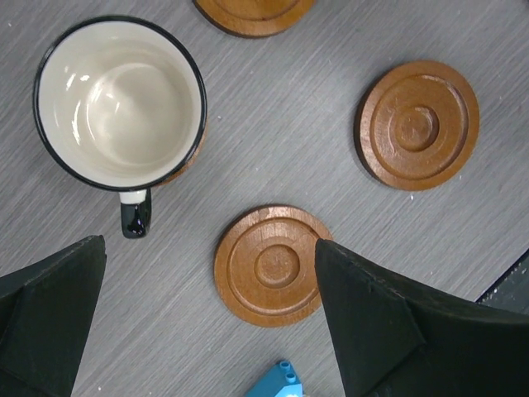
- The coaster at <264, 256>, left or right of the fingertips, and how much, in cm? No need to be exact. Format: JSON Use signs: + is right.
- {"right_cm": 5}
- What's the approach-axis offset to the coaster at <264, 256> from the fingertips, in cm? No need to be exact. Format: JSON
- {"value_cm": 8}
